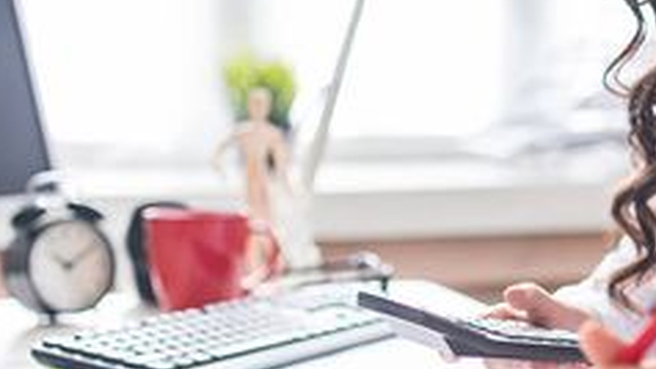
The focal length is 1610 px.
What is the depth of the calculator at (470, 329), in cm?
108.5
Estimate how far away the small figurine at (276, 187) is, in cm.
180.8
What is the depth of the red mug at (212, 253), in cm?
156.6
